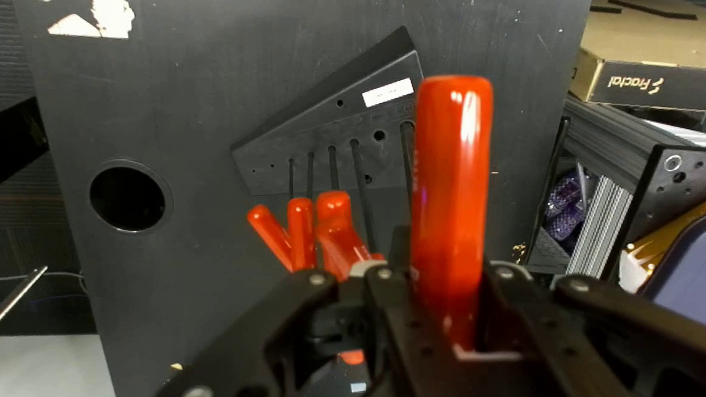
Relative to the camera, the black wedge-shaped stand seen at (x=292, y=137) sits at a depth of 41cm.
A string stretched from the spot at (x=672, y=265) to the black wedge-shaped stand seen at (x=292, y=137) would measure 34cm.
In this image, the depth of the spot at (x=194, y=24) is roughly 38cm.
Between the spot at (x=452, y=271) and the spot at (x=194, y=24), the distance is 35cm.
The spot at (x=452, y=271) is at a depth of 12cm.
Of the spot at (x=672, y=265) and the spot at (x=458, y=167), the more distant from the viewpoint is the spot at (x=672, y=265).
For the spot at (x=452, y=313) versus the spot at (x=462, y=377), the deeper object is the spot at (x=452, y=313).
From the lens, the spot at (x=452, y=50) is about 41cm away.
